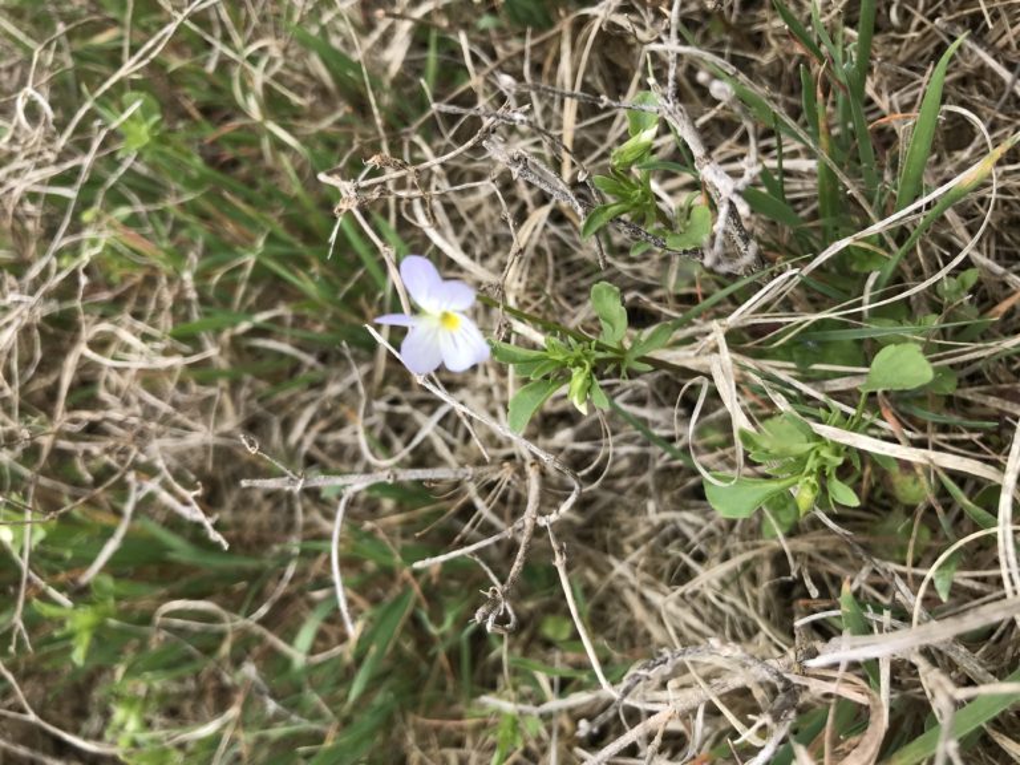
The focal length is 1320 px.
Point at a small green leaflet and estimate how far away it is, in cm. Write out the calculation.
Pixel: (744, 494)
Opposite edges: (708, 501), (798, 480)
Apparent span = √((798 - 708)² + (501 - 480)²) = 92 px
Physical span ≈ 1.1 cm
Depth = focal length · physical span / apparent span = 1320 · 1.1 / 92 = 15.8 cm
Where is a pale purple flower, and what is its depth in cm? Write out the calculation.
Pixel: (437, 322)
Opposite edges: (412, 255), (456, 371)
Apparent span = √((456 - 412)² + (371 - 255)²) = 124 px
Physical span ≈ 1.5 cm
Depth = focal length · physical span / apparent span = 1320 · 1.5 / 124 = 16.0 cm
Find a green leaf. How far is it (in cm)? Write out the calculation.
Pixel: (923, 133)
Opposite edges: (901, 209), (958, 37)
Apparent span = √((958 - 901)² + (209 - 37)²) = 181 px
Physical span ≈ 2.2 cm
Depth = focal length · physical span / apparent span = 1320 · 2.2 / 181 = 16.0 cm
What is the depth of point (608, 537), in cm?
20.9
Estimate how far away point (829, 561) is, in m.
0.18
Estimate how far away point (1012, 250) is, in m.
0.18
